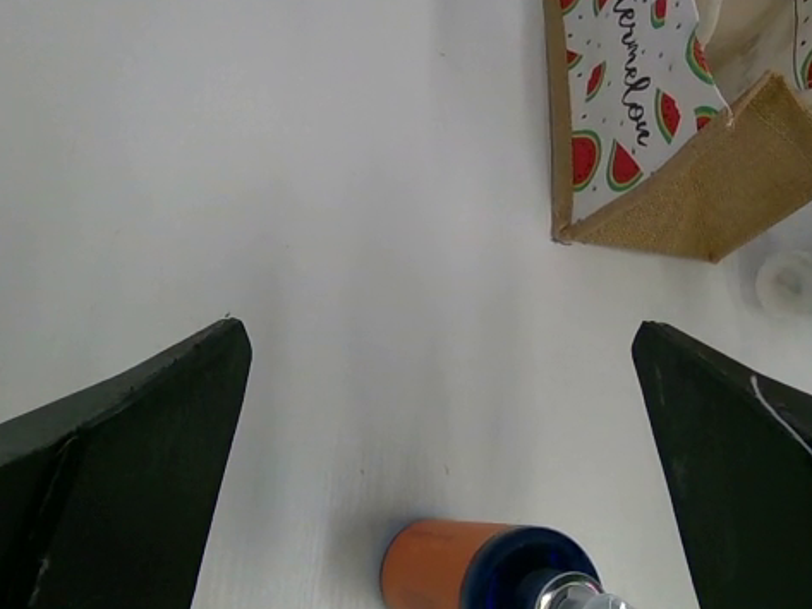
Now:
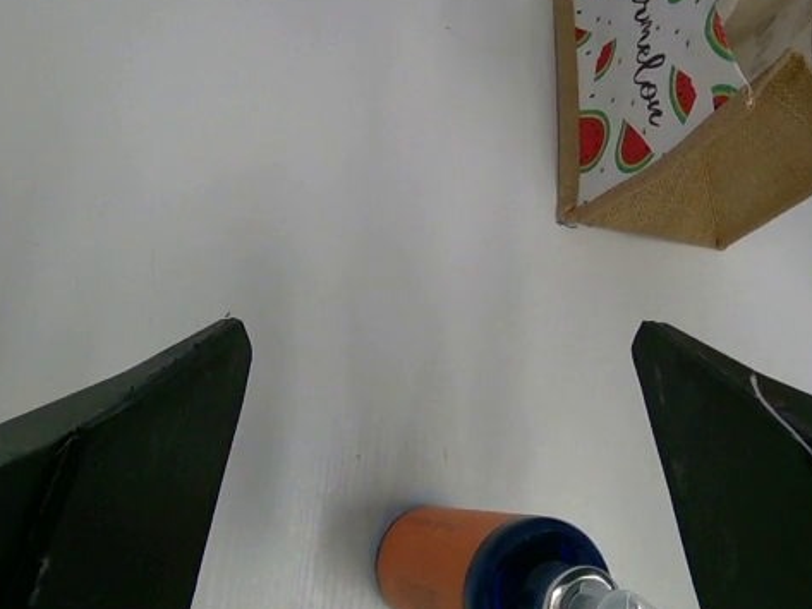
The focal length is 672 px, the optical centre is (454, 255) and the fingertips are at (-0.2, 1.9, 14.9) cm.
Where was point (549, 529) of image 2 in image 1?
[542, 538]
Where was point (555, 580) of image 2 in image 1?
[545, 586]
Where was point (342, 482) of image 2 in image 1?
[347, 497]
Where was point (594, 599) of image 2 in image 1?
[580, 603]
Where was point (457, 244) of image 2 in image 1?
[455, 263]
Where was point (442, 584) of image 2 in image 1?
[440, 592]
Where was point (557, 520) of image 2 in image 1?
[549, 530]
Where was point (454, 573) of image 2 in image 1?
[451, 582]
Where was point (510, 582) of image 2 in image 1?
[503, 589]
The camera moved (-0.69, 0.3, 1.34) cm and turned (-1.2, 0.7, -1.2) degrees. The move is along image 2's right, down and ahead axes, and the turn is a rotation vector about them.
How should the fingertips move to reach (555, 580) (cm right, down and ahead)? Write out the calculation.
Match in image 1: (545, 586)
Lens distortion: small
With the camera's turn undone = (545, 586) rotated by (1.2, -0.7, 1.2) degrees = (529, 570)
Disparity in x = 529 − 555 = -26 px
Pixels from centre = 529 − 454 = 75 px
Depth = (focal length × move right − pixels from centre × move ahead) ÷ disparity = (672 × (-0.69) − 75 × 1.34) ÷ (-26) = (-463.68 − 100.5) ÷ (-26) = -564.18 ÷ (-26) = 21.7 cm
Right of the camera = (x − centre x) × depth ÷ focal length = (555 − 454) × 21.7 ÷ 672 = 3.3 cm
Down from the camera = (y − centre y) × depth ÷ focal length = (580 − 255) × 21.7 ÷ 672 = 10.5 cm
Offset = (right, down, depth) − fingertips = (3.3, 10.5, 21.7) − (-0.2, 1.9, 14.9) = (3.5, 8.6, 6.8) cm
Between the fingers? no
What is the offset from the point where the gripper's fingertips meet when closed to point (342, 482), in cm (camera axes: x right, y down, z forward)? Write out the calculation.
Match in image 1: (347, 497)
Lens distortion: small
With the camera's turn undone = (347, 497) rotated by (1.2, -0.7, 1.2) degrees = (334, 479)
Disparity in x = 334 − 342 = -8 px, too small to triangulate
Estimated depth ≈ 34.2 cm
Right of the camera = (x − centre x) × depth ÷ focal length = (342 − 454) × 34.2 ÷ 672 = -5.7 cm
Down from the camera = (y − centre y) × depth ÷ focal length = (482 − 255) × 34.2 ÷ 672 = 11.6 cm
Offset = (right, down, depth) − fingertips = (-5.7, 11.6, 34.2) − (-0.2, 1.9, 14.9) = (-5.5, 9.7, 19.3) cm
Between the fingers? no
